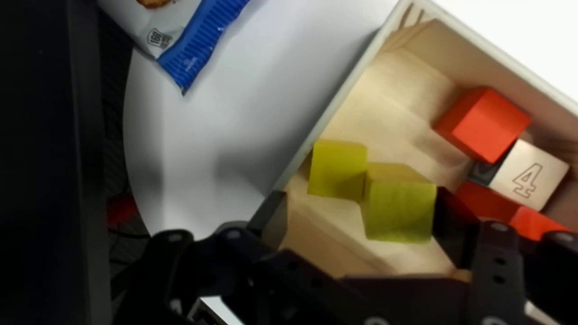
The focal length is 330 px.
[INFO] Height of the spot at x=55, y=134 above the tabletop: 92 millimetres.
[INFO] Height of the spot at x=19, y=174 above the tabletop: 91 millimetres.
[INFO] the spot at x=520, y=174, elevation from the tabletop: 34 millimetres.
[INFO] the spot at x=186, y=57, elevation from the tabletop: 16 millimetres.
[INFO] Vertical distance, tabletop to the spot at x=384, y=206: 65 millimetres.
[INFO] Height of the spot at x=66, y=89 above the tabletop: 92 millimetres.
